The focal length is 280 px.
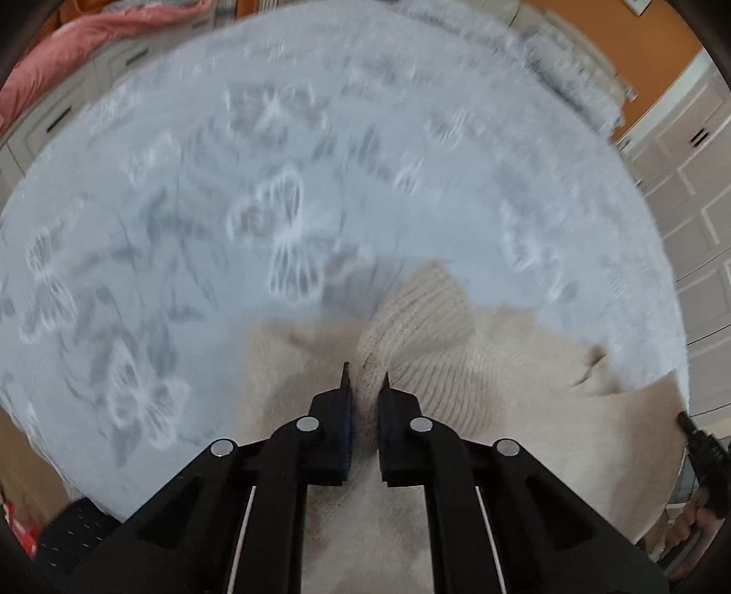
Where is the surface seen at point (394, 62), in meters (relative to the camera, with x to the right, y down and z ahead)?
(0.061, -0.468, 0.414)

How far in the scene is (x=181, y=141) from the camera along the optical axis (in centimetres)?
21.1

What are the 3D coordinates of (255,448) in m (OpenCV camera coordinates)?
(-0.033, 0.046, 0.072)

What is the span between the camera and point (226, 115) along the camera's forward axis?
9.41 inches

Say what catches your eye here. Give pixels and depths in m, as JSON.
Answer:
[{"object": "pale blue butterfly-patterned bedspread", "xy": [320, 160], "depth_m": 0.246}]

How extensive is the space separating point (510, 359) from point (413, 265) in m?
0.12

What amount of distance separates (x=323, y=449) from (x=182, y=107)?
1.238 ft

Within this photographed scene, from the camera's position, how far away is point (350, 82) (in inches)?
12.83

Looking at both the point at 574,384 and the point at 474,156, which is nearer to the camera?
the point at 574,384

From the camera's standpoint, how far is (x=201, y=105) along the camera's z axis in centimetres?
23.7

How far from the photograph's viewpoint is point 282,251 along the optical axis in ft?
0.66

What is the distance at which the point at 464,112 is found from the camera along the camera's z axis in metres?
0.39

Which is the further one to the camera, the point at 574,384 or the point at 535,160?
the point at 535,160

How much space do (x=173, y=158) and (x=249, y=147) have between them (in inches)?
3.14

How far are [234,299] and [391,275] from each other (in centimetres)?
12.0

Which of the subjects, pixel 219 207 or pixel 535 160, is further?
pixel 535 160

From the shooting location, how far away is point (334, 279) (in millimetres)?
205

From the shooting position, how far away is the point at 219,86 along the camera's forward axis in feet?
0.85
